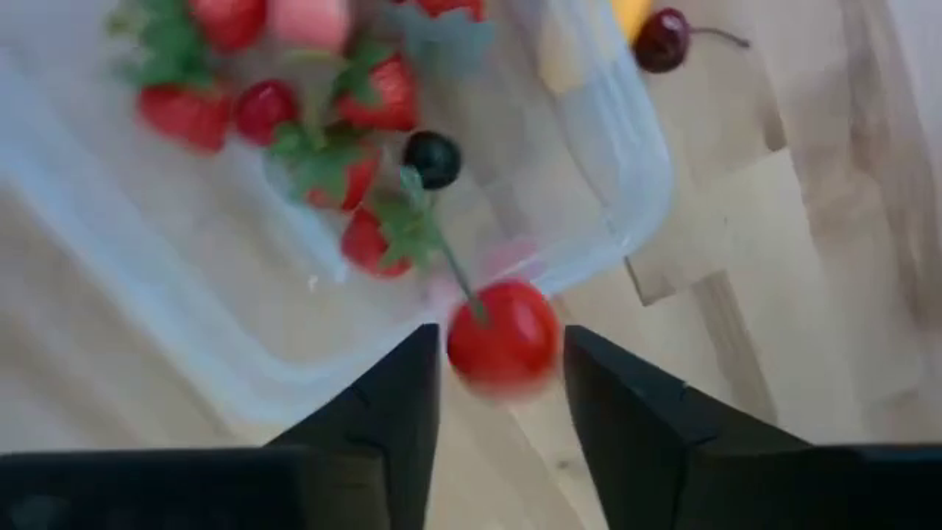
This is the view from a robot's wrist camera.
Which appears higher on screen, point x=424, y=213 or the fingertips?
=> point x=424, y=213
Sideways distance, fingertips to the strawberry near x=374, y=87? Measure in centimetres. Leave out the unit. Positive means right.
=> -4.4
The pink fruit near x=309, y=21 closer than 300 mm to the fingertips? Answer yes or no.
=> yes
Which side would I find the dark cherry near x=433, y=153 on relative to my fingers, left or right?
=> left
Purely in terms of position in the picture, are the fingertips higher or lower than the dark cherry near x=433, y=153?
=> lower
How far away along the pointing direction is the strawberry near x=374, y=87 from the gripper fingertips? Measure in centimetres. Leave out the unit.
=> 8.3
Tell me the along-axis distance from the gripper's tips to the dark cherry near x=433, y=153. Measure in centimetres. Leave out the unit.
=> 9.7
